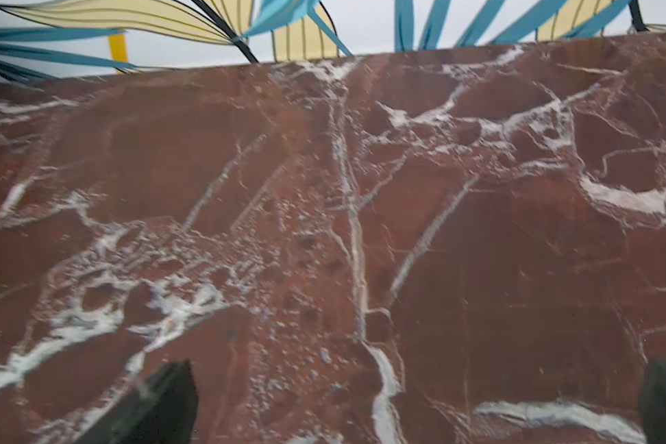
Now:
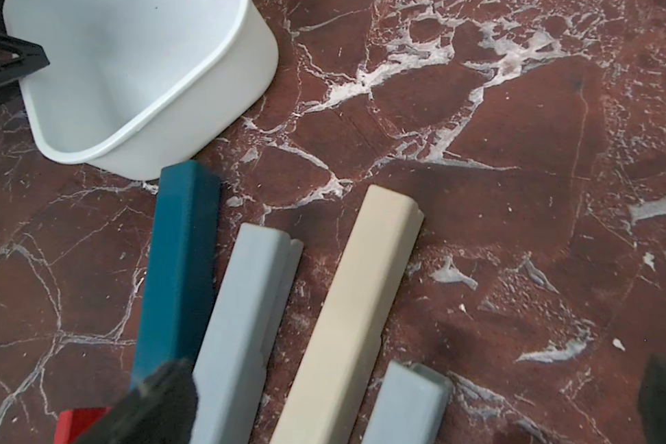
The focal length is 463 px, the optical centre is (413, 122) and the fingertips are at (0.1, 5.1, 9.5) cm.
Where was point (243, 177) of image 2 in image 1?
out of view
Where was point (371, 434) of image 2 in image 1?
out of view
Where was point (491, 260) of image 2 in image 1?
out of view
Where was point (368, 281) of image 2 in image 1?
out of view
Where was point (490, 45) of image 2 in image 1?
[158, 305]
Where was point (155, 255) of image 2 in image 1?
out of view
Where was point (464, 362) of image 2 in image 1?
out of view
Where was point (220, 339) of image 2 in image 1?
out of view
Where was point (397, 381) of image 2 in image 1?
out of view
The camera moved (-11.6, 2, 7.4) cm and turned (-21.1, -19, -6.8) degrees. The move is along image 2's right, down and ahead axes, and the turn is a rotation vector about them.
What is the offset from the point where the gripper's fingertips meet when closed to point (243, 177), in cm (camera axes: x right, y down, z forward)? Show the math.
Match in image 1: out of view, so can't triangulate
Estimated depth ≈ 32.1 cm
Right of the camera ≈ -11.8 cm
Down from the camera ≈ 3.6 cm
From the fingertips = (right, down, depth) − fingertips = (-11.8, 3.6, 32.1) − (0.1, 5.1, 9.5) = (-11.9, -1.5, 22.6) cm
Is that point where the fingertips would close? no
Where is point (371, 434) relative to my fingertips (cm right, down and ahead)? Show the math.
Match in image 1: out of view, so can't triangulate
Estimated depth ≈ 20.0 cm
Right of the camera ≈ -1.8 cm
Down from the camera ≈ 12.6 cm
From the fingertips = (right, down, depth) − fingertips = (-1.8, 12.6, 20.0) − (0.1, 5.1, 9.5) = (-1.9, 7.5, 10.5) cm
Is that point where the fingertips would close? no
